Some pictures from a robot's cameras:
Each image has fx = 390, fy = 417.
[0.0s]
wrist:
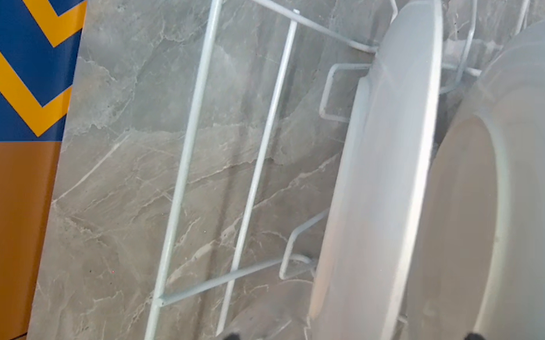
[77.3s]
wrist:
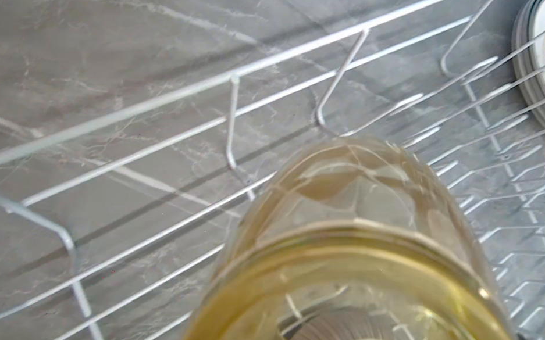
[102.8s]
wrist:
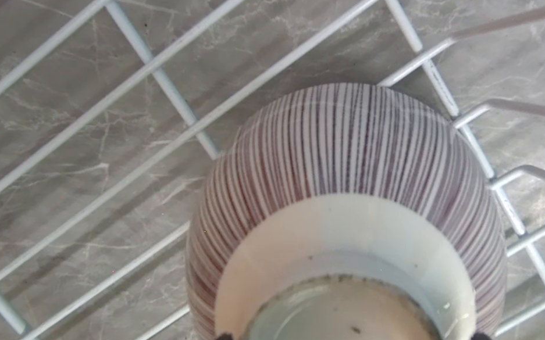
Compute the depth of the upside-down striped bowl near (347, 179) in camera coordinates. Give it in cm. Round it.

10

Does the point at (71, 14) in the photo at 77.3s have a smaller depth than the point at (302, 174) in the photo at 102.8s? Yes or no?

No.

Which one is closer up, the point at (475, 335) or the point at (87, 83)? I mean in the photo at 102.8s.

point at (475, 335)

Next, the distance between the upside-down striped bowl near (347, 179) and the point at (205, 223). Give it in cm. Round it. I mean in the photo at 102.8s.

4

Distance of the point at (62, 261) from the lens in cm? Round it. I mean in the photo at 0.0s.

43

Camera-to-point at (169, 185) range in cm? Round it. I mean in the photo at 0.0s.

36

